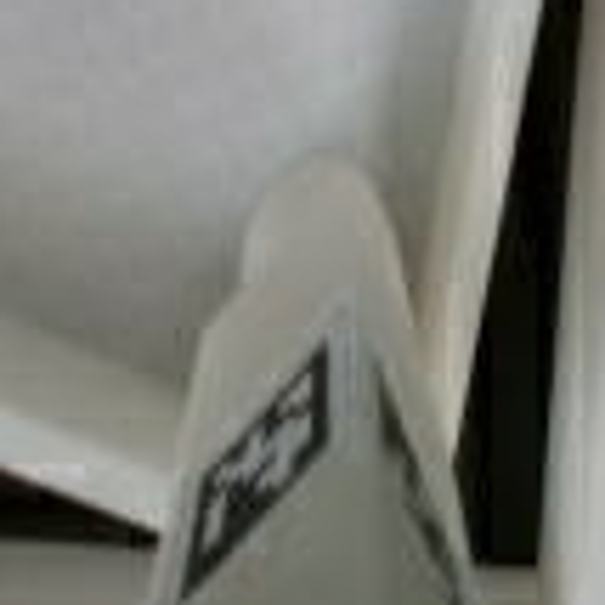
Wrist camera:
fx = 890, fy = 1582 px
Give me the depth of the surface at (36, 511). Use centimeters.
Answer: 20.0 centimeters
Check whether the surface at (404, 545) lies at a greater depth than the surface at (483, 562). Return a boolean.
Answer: false
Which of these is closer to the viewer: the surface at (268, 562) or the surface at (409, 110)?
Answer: the surface at (268, 562)
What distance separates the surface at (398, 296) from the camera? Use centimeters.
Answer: 15.3 centimeters
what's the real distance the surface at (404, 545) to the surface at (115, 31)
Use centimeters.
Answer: 11.2 centimeters
